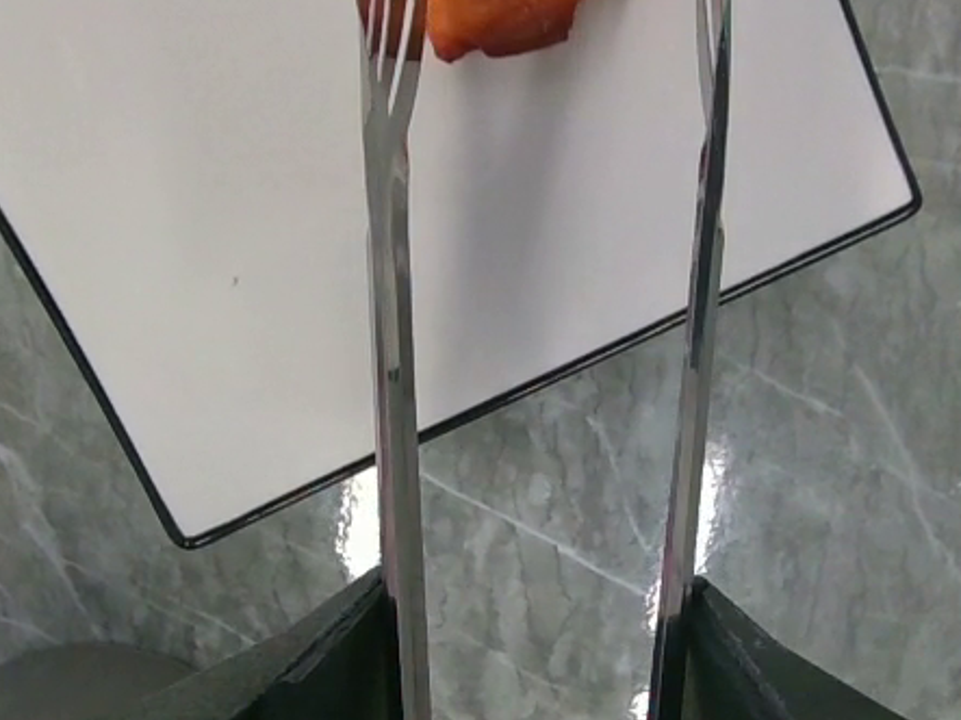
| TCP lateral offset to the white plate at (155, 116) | 3.9 inches left |
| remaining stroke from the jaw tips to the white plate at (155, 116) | 4.8 inches |
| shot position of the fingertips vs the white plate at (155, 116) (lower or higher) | lower |
